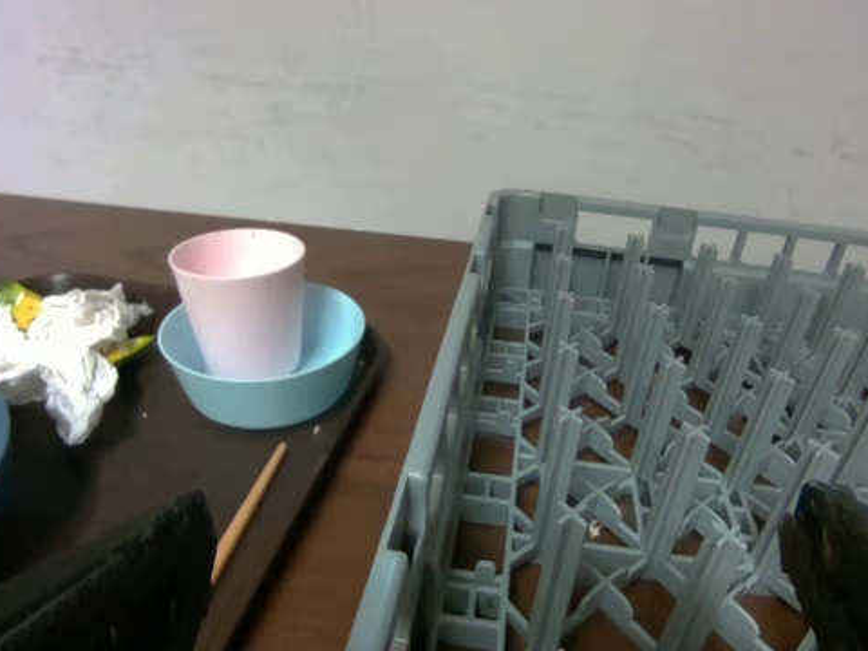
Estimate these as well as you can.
### Side of the stick at pixel <250, 512> with respect to the end effector: left or right?
It's left for the stick at pixel <250, 512>.

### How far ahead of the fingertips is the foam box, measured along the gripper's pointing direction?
This photo doesn't show any foam box.

### Should the end effector go left or right so it's aligned with the rack at pixel <695, 434>?
right

### Point to the cup, then give the depth in cm.
<241, 297>, 31.7 cm

